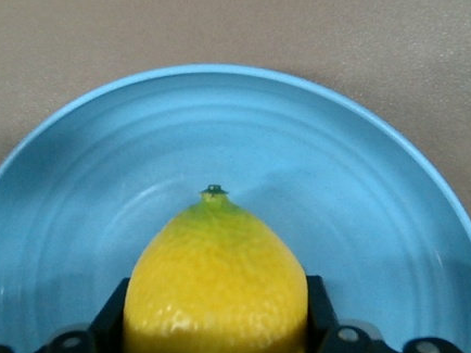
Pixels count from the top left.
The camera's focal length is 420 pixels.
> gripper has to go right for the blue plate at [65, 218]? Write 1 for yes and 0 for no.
0
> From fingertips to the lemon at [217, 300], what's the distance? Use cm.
Approximately 5.5 centimeters.
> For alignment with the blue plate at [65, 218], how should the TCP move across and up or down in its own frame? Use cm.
The gripper should go 6.3 centimeters to the left and 2.7 centimeters up.
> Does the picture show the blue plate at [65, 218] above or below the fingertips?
The blue plate at [65, 218] appears above the fingertips in the picture.
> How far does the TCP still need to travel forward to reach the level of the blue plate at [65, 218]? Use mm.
Something like 7 millimeters.
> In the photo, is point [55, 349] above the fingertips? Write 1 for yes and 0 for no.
0.
